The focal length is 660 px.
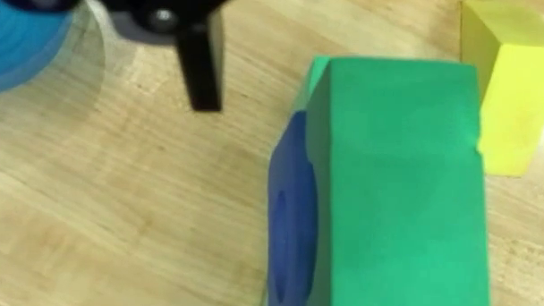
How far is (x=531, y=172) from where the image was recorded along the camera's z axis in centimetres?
35.1

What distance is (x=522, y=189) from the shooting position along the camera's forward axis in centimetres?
34.7

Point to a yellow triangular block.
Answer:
(522,99)

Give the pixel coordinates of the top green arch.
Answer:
[411,225]

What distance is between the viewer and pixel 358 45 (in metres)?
0.369

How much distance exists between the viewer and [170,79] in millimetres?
352

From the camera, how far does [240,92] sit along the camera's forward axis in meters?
0.354
